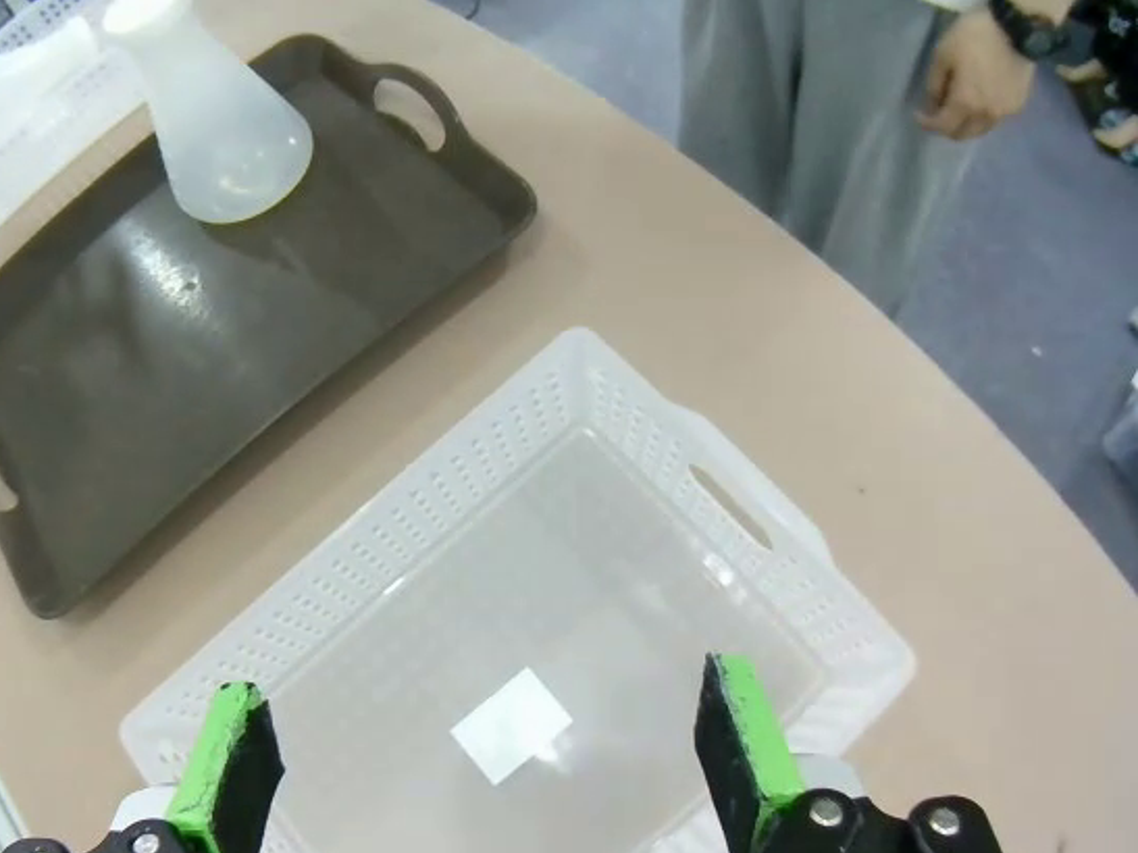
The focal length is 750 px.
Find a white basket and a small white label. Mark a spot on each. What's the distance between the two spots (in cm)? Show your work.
White basket: pixel (552, 544), depth: about 38.6 cm
Small white label: pixel (516, 725), depth: about 36.4 cm
Difference across the image: about 9.1 cm
Depth difference = 38.6 - 36.4 = 2.2 cm
Distance = sqrt(difference across the image^2 + depth difference^2) = sqrt(9.1^2 + 2.2^2) = 9.4 cm
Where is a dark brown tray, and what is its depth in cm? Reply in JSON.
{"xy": [127, 352], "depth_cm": 46.3}
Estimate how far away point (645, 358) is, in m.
0.41
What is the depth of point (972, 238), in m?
1.35
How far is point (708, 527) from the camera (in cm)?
35.7
